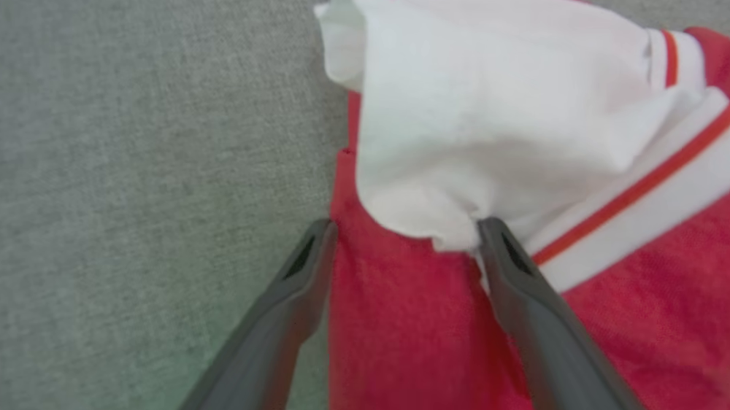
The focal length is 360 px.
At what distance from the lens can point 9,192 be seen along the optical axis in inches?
3.71

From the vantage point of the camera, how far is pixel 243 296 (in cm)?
9.2

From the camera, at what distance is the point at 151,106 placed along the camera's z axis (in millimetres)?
100

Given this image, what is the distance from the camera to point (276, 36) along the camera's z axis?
4.18 inches

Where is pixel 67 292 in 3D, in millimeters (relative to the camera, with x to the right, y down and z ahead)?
(-70, 20, 91)

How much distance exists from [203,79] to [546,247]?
101 mm

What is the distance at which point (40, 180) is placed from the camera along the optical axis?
3.74 inches

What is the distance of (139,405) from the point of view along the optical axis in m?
0.087

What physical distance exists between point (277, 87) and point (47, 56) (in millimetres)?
65

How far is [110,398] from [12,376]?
23 mm

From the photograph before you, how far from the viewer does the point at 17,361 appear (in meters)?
0.088

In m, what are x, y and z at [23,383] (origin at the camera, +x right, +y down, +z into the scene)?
(-0.077, 0.040, 0.087)

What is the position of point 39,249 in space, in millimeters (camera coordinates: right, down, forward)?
(-78, 11, 92)

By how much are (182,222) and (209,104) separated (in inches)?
1.28

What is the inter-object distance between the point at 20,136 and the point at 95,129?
19 millimetres

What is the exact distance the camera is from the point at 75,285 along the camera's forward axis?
0.091 meters

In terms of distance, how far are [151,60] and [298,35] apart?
0.042 meters

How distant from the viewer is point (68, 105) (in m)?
0.099
